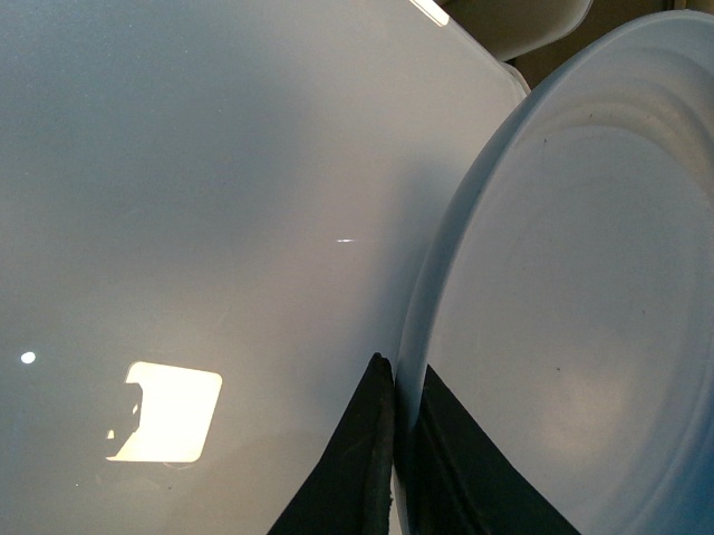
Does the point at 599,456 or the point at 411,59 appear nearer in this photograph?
the point at 599,456

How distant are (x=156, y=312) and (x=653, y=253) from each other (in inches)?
11.80

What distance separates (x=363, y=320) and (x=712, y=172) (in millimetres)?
305

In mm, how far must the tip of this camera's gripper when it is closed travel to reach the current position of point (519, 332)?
47

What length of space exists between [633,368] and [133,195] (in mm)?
312

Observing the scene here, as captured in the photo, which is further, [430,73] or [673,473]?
[430,73]

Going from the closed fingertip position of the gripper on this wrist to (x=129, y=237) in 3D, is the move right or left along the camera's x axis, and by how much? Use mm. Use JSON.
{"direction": "left", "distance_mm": 167}

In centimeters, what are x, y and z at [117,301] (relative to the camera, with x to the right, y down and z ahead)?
(-16.4, 1.9, 30.4)

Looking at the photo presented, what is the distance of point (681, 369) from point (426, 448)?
0.154m

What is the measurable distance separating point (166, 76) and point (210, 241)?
0.125m

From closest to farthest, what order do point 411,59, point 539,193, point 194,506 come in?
point 539,193 → point 194,506 → point 411,59

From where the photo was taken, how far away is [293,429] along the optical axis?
0.384 metres

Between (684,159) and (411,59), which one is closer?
(684,159)

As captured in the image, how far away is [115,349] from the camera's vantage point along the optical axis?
0.303 metres

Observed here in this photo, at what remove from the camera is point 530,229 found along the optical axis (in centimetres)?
12.8

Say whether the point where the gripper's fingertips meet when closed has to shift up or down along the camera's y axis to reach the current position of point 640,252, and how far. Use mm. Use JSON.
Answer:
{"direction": "up", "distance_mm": 29}

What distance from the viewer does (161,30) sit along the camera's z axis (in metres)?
0.323

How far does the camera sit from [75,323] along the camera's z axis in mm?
289

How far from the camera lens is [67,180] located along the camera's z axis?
0.944ft

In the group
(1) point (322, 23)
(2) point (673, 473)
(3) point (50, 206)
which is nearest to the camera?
(2) point (673, 473)

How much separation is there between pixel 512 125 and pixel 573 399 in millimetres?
97

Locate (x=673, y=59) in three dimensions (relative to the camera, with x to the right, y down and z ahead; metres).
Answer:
(0.094, -0.064, 0.131)

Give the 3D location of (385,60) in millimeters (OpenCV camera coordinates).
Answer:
(29, -215, 447)

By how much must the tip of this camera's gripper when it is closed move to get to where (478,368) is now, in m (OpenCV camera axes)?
(0.024, 0.005, 0.020)

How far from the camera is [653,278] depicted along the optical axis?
0.160 m

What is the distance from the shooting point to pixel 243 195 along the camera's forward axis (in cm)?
35.9

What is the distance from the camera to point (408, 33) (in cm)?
46.6
